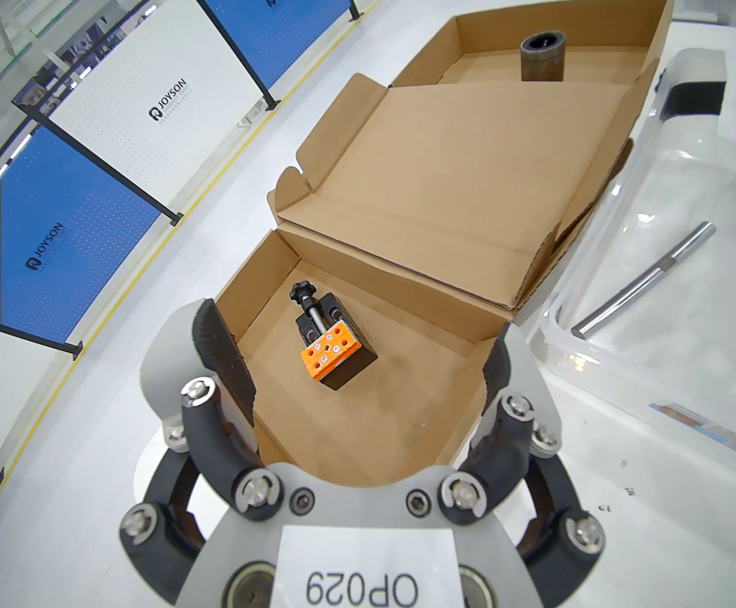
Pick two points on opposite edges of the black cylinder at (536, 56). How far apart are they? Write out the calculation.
True span ≈ 5.1 cm
Opposite edges: (520, 56), (564, 56)
Apparent span = 564 - 520 = 44 px
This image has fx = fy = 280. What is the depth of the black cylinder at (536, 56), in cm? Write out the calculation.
Distance = focal length * true span / apparent span = 280 * 5.1 / 44 = 32.5 cm
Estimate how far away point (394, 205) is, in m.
0.308
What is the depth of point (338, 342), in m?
0.262
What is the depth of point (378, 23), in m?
2.445
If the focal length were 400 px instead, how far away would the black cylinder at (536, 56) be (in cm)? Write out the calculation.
Distance = focal length * true span / apparent span = 400 * 5.1 / 44 = 46.4 cm
